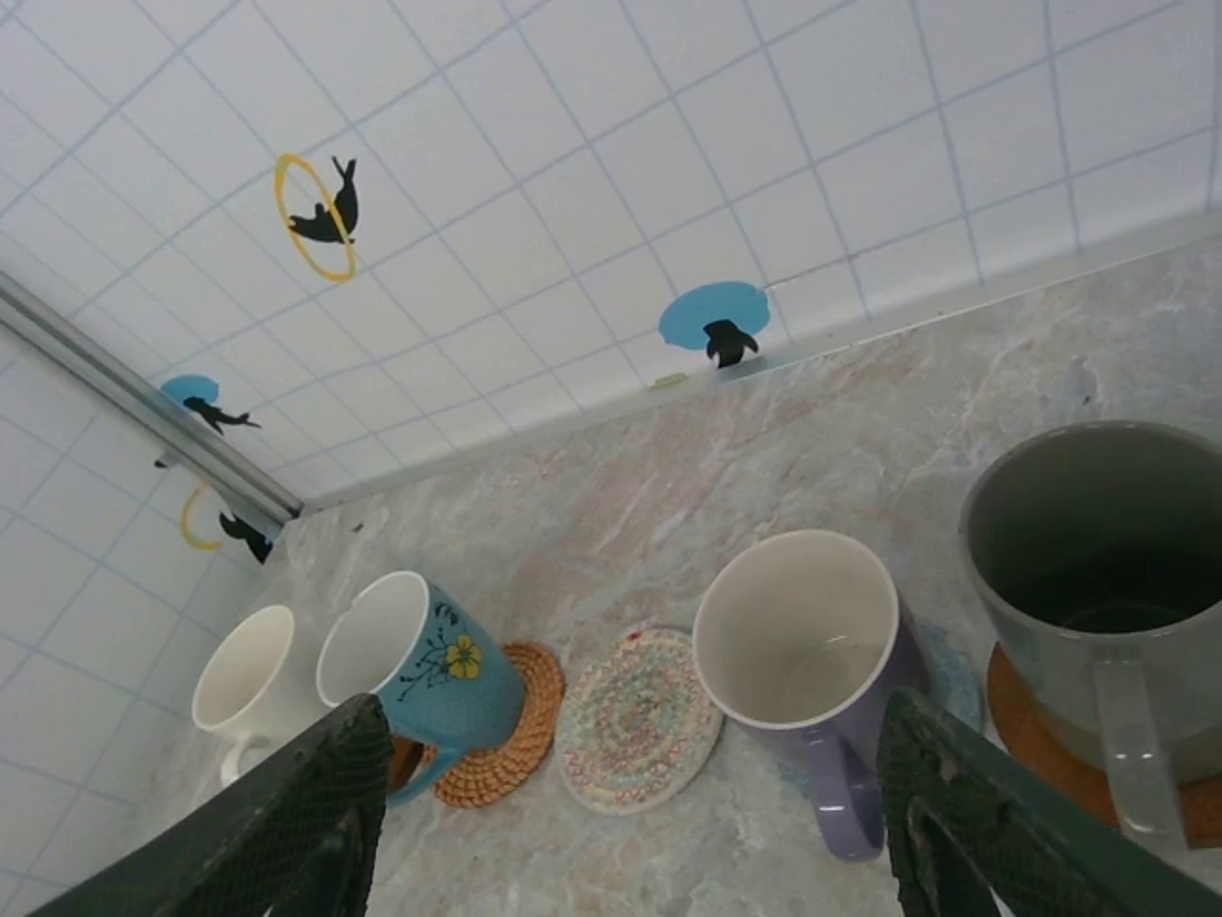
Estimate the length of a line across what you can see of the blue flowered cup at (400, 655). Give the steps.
True span ~ 11.1 cm
Edge pixels: (359, 594), (465, 753)
Apparent span = sqrt((465 - 359)**2 + (753 - 594)**2) = 191 px
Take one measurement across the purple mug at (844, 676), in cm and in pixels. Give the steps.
True span ~ 6.9 cm
Edge pixels: (762, 741), (909, 626)
Apparent span = sqrt((909 - 762)**2 + (741 - 626)**2) = 187 px
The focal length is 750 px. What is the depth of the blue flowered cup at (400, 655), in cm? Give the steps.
Depth = focal length * true span / apparent span = 750 * 11.1 / 191 = 43.6 cm
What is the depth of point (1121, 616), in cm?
29.9
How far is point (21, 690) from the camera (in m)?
0.63
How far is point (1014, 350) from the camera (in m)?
0.44
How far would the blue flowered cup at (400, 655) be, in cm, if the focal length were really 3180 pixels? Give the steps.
Depth = focal length * true span / apparent span = 3180 * 11.1 / 191 = 184.8 cm
